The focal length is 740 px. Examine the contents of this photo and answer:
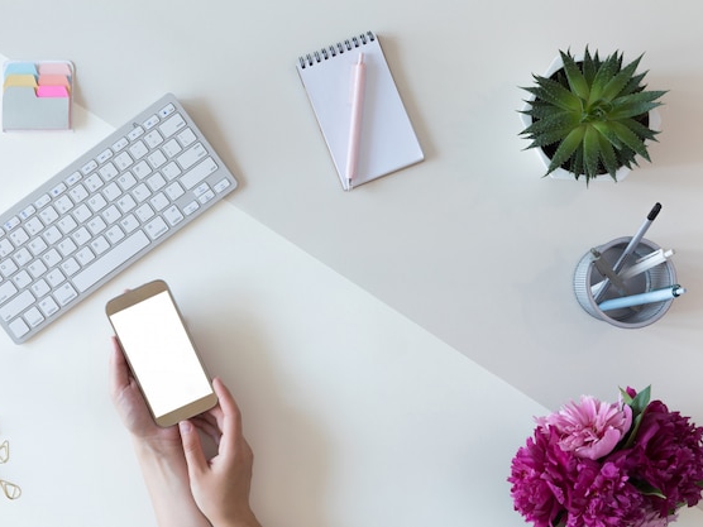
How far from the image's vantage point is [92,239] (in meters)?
0.92

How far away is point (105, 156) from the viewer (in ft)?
3.03

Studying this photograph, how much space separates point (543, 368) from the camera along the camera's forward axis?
37.3 inches

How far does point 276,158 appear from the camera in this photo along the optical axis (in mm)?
941

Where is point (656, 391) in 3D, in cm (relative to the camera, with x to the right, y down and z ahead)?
(39, 16, 96)

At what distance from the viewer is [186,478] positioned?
919 mm

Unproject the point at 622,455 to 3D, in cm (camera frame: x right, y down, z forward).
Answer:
(29, 20, 79)

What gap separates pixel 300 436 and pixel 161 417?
0.17 meters

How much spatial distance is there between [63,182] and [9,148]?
3.3 inches

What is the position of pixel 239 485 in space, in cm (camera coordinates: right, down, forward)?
(-13, 27, 89)

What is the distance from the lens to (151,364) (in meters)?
0.89

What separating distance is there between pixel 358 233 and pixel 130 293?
29cm

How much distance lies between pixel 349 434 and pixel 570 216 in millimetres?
396

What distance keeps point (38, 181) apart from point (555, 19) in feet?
2.28

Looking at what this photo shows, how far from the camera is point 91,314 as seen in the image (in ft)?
3.01

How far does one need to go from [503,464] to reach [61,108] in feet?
2.34

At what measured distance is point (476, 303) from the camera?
3.10 feet

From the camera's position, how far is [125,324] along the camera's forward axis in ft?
2.94
